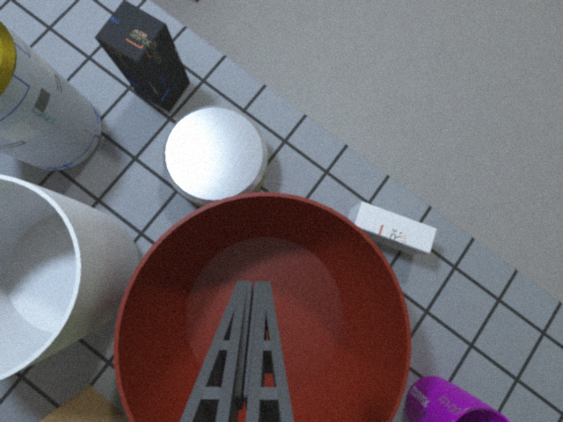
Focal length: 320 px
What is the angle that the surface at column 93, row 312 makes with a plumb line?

2°.

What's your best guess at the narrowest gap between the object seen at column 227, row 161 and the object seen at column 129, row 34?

2.6 centimeters.

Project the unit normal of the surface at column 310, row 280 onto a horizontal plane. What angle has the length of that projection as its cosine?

90°.

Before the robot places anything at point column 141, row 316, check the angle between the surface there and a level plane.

81°.

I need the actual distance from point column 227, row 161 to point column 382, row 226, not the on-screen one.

13.5 centimeters.

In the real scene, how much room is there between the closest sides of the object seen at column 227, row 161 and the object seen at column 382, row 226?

8.2 centimeters.

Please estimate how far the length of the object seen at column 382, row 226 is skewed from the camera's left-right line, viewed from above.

20°.

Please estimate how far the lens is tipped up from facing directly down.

9°.

